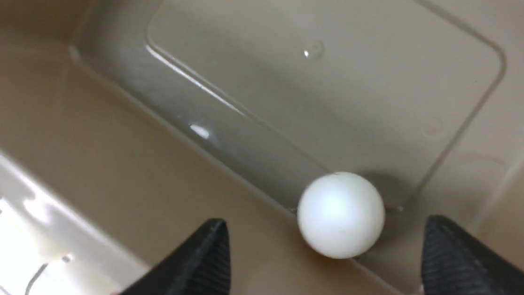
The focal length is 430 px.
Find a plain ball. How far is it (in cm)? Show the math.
Position in the image: (341, 205)
Opposite edges: (297, 215), (384, 215)
Size in pixels = 384 - 297 = 87 px
Actual size: about 4.1 cm
Distance = focal length * actual size / size in pixels = 430 * 4.1 / 87 = 20.3 cm
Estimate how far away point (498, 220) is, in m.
0.205
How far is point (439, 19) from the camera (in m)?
0.222
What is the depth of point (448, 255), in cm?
9.8
